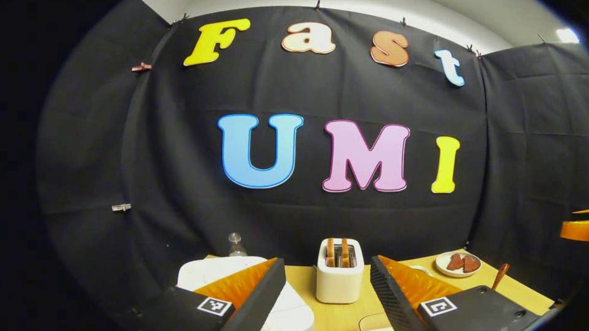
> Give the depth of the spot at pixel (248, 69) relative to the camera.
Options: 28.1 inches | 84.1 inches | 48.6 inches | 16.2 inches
28.1 inches
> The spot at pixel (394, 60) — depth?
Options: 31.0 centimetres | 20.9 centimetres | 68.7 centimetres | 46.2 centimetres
68.7 centimetres
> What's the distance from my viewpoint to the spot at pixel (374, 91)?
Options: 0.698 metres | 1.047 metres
0.698 metres
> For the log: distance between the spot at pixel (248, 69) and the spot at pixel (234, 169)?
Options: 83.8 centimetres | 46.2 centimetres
46.2 centimetres
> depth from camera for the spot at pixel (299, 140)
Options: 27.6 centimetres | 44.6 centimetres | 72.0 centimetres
72.0 centimetres
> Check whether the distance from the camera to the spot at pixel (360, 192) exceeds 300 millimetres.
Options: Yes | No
Yes
